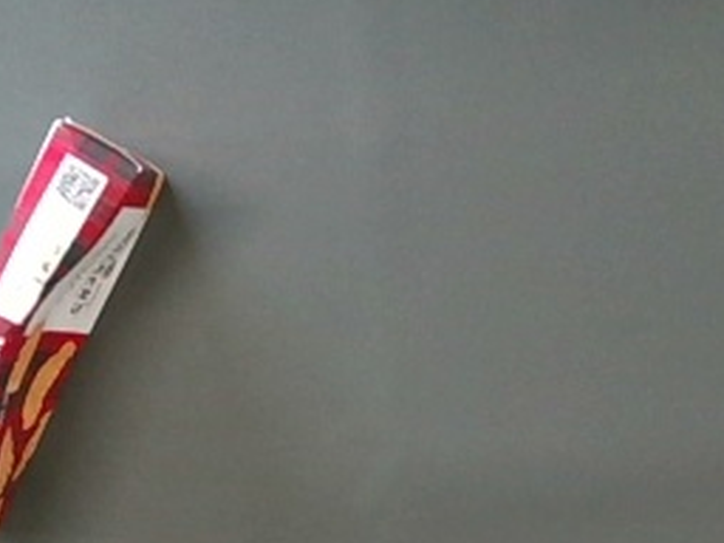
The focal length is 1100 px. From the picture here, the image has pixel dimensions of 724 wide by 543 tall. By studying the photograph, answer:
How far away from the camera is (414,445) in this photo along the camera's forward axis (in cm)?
56.6

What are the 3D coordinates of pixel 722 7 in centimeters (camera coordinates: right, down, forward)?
(17.5, -12.6, 57.4)

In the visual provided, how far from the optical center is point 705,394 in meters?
0.574

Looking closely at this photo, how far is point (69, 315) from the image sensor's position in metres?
0.492

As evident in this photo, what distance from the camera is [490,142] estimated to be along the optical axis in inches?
22.32

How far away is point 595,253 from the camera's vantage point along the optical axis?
1.875 ft

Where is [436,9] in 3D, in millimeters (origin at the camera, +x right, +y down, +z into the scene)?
(36, -125, 565)

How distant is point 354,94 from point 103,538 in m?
0.261

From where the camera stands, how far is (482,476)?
0.567 metres

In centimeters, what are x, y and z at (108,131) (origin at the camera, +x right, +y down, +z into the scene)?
(-12.5, -6.8, 55.0)

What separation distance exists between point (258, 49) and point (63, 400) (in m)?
0.201

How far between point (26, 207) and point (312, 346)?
168mm

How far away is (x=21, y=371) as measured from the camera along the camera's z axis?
468mm

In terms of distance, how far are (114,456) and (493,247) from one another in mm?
222

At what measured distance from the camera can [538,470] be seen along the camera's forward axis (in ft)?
1.867

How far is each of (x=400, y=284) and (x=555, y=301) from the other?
8.0 centimetres

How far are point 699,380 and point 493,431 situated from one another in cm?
10.9

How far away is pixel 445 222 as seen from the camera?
1.856 feet
